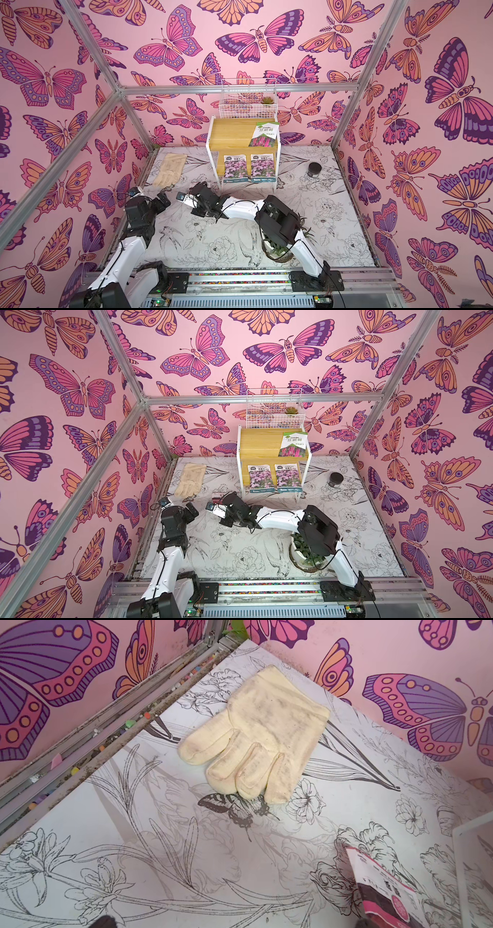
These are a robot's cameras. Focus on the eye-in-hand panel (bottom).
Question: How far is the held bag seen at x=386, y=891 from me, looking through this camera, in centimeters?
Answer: 24.6 centimeters

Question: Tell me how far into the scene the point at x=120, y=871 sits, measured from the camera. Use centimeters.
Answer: 19.0 centimeters

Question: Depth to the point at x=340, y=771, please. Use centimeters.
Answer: 35.6 centimeters

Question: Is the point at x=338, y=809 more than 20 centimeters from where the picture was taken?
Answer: Yep

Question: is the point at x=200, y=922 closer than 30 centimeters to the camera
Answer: Yep

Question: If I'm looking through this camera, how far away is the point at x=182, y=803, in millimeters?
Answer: 244 millimeters

